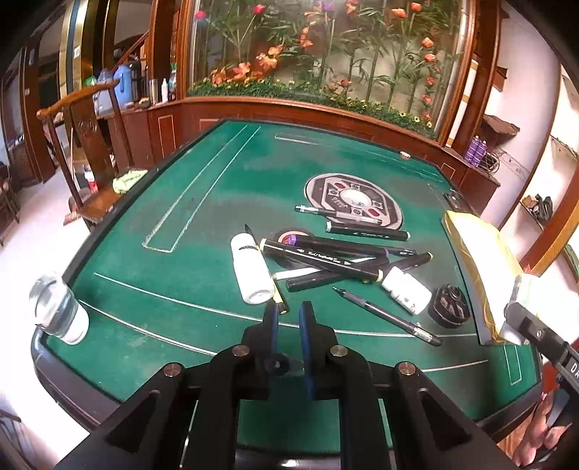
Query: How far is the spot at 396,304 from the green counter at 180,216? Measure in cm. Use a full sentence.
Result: The green counter at 180,216 lies at a distance from the spot at 396,304 of about 32.3 centimetres.
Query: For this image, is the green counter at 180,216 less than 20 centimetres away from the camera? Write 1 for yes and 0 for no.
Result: 0
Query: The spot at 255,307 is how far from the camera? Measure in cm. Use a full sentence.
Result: Looking through the camera, the spot at 255,307 is about 22.4 centimetres away.
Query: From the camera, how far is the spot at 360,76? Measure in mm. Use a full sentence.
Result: The distance from the camera to the spot at 360,76 is 1019 millimetres.
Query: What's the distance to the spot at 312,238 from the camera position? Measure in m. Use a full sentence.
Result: Along the camera's viewing axis, the spot at 312,238 is 0.259 metres out.
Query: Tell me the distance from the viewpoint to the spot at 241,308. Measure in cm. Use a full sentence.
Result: The spot at 241,308 is at a depth of 22.1 centimetres.
